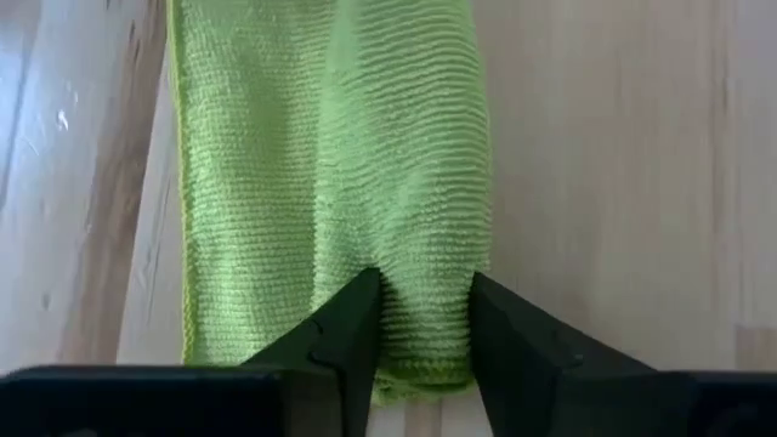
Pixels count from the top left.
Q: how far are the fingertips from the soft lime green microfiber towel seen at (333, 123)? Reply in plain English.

Straight-line range from the fingertips to the soft lime green microfiber towel seen at (333, 123): 5.4 centimetres.

